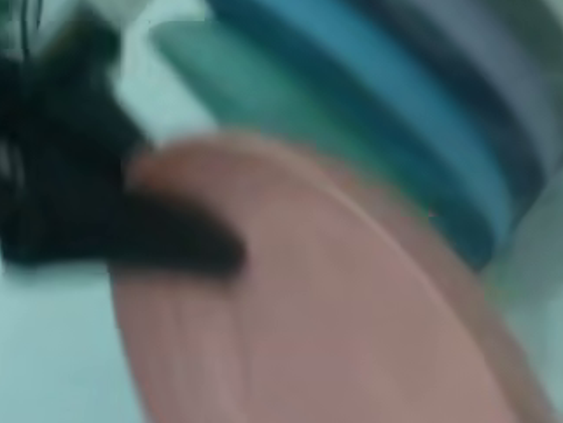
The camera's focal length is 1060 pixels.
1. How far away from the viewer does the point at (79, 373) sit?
The depth is 72.3 centimeters.
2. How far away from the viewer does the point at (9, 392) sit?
The depth is 76.0 centimeters.
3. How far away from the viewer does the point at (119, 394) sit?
The depth is 68.4 centimeters.
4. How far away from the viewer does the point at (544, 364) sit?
The depth is 49.8 centimeters.
